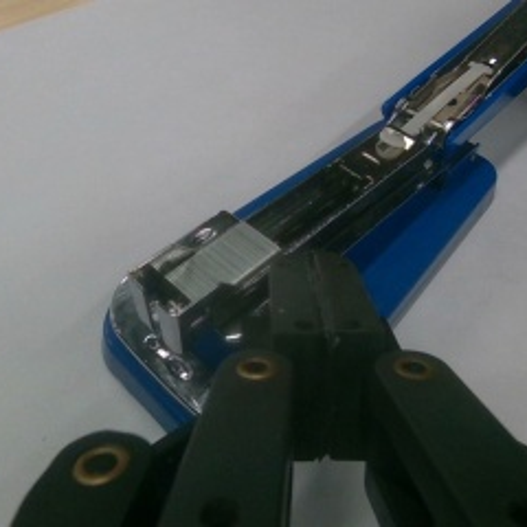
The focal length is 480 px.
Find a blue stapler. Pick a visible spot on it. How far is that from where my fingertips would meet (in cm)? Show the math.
Where the fingertips would meet: at (305, 290), depth ≈ 11.2 cm
Blue stapler: at (385, 203), depth ≈ 12.8 cm
Forward = object depth - fingertip depth = 12.8 - 11.2 = 1.6 cm
Right of the fingertips ≈ 2.3 cm
Down from the fingertips ≈ -2.3 cm
Distance = sqrt(forward^2 + right^2 + down^2) = sqrt(1.6^2 + 2.3^2 + (-2.3)^2) = 3.6 cm
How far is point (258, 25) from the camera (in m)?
0.243
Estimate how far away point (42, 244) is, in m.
0.148
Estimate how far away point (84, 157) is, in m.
0.175
